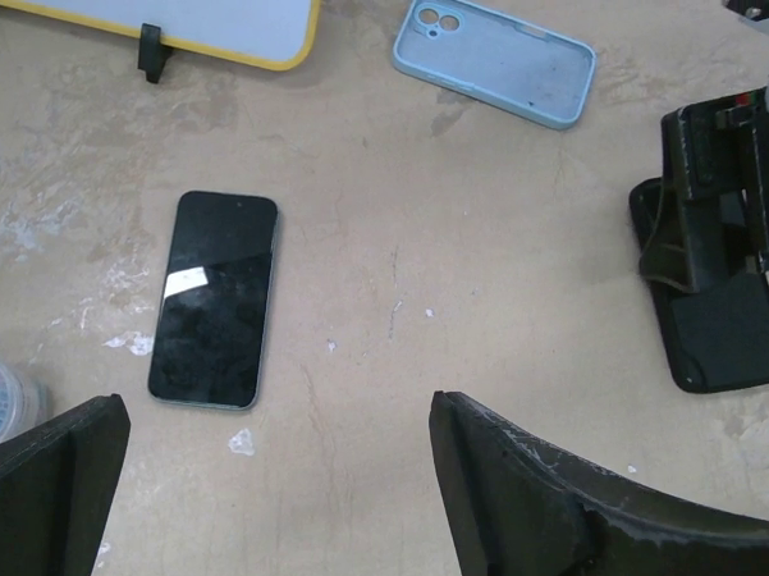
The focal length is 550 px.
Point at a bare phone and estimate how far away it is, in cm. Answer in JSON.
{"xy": [211, 319], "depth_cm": 35.9}
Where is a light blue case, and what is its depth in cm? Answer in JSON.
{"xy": [475, 50], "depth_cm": 43.0}
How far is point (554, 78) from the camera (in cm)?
42.5
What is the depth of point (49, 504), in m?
0.104
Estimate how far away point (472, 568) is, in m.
0.120
